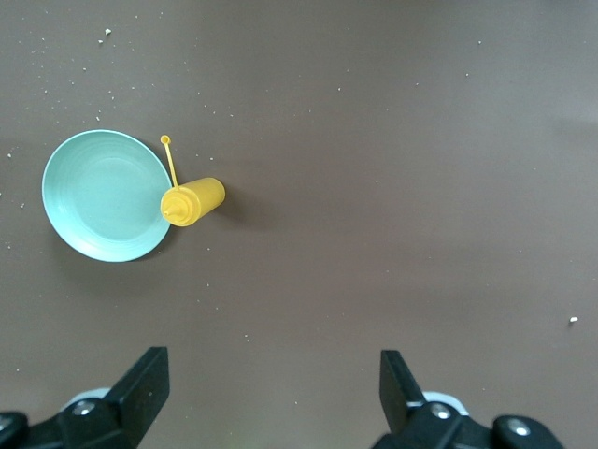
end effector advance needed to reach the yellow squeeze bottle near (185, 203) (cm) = 25.1
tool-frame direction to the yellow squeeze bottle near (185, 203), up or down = up
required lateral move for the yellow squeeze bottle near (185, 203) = left
